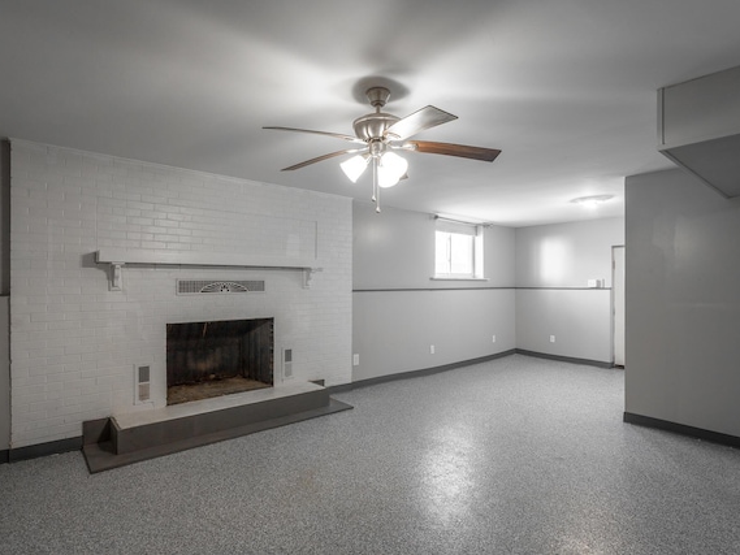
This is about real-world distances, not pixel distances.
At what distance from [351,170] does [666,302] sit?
3235mm

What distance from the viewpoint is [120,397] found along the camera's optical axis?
3.52 meters

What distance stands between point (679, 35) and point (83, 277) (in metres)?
4.09

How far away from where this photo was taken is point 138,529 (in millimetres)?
2248

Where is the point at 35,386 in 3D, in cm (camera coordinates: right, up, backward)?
(-256, -83, -314)

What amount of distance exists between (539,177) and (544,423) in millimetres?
2395

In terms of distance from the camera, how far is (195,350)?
4.34m

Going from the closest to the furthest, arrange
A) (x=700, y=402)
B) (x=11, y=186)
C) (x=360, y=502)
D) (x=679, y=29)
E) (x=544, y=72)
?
1. (x=679, y=29)
2. (x=544, y=72)
3. (x=360, y=502)
4. (x=11, y=186)
5. (x=700, y=402)

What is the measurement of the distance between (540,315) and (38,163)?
7165 millimetres

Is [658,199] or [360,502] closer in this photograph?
[360,502]

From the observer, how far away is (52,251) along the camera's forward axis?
3.22 m

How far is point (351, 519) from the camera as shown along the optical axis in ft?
7.80

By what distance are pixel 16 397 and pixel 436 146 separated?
11.5 feet

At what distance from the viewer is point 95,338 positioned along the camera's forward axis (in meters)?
3.40

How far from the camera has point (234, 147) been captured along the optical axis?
3254 mm

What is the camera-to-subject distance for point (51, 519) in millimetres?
2329

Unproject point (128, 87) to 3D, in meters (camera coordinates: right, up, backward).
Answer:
(-1.32, 1.03, -2.25)

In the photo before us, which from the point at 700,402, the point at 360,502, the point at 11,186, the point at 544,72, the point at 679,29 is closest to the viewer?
the point at 679,29

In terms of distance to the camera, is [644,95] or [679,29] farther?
[644,95]

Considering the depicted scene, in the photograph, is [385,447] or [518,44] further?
[385,447]

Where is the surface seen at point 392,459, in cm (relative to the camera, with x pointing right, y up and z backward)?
(17, -138, -320)

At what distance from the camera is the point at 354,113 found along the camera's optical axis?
263 cm

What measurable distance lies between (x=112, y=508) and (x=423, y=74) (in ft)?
9.88
